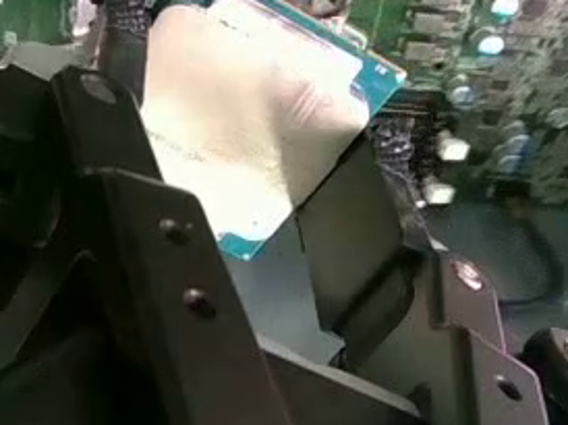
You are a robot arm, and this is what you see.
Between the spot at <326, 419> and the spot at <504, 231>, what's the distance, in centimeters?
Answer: Roughly 25 centimeters.
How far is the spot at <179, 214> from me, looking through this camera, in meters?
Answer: Roughly 0.09 meters.
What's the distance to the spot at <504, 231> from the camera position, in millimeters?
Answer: Roughly 327 millimeters.
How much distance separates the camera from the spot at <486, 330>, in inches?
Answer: Roughly 4 inches.
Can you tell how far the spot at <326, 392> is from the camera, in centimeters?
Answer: Roughly 9 centimeters.
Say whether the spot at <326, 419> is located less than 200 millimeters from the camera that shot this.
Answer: Yes.
